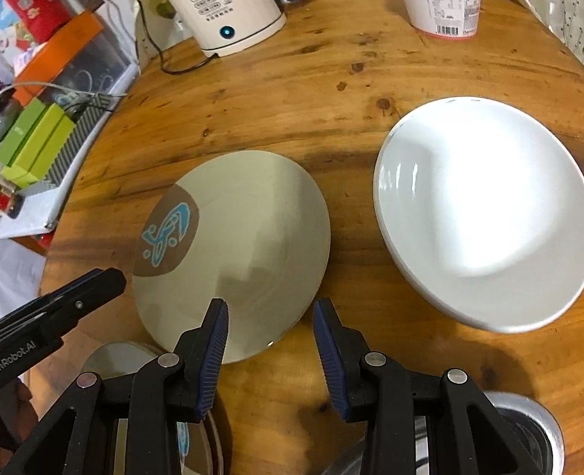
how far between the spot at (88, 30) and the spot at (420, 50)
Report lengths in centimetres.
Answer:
approx. 67.2 centimetres
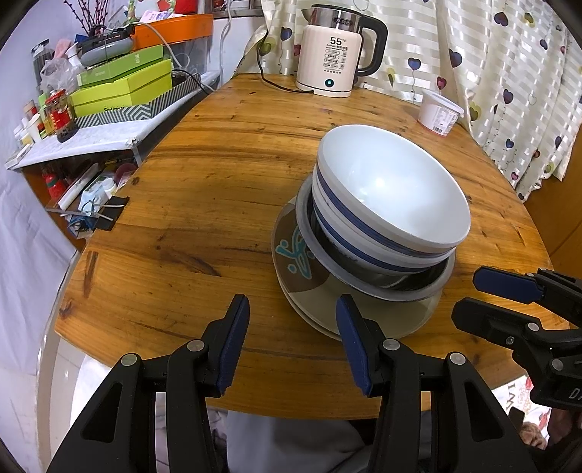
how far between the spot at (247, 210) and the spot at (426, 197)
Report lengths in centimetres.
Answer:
approx. 16.7 centimetres
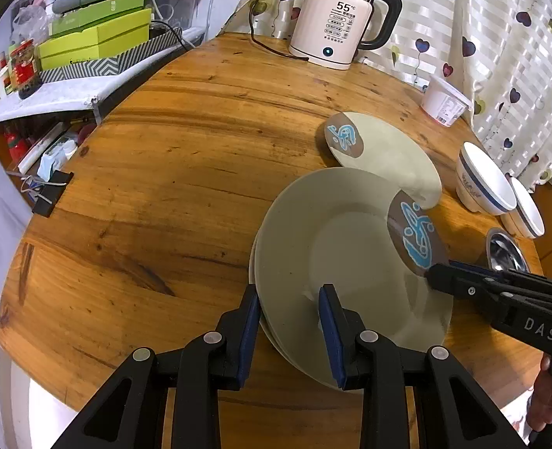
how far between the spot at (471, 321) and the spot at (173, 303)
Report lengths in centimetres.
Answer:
approx. 25.8 centimetres
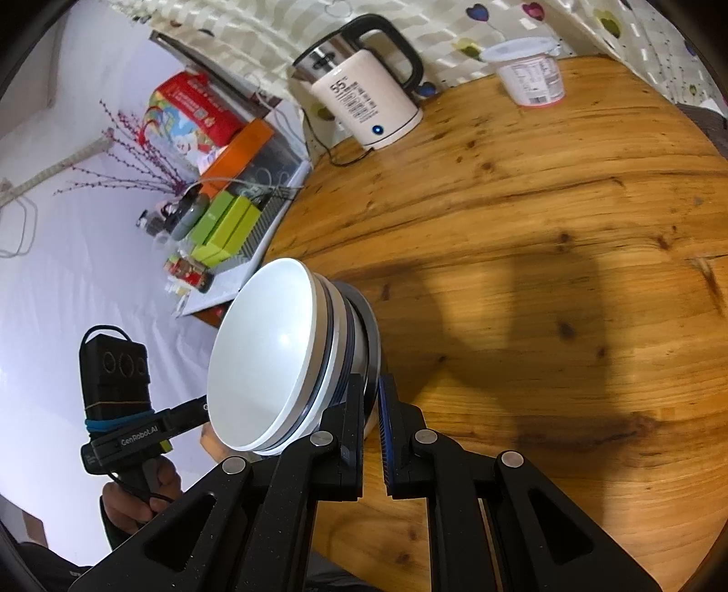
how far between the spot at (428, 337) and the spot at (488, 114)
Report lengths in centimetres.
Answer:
approx. 34.9 centimetres
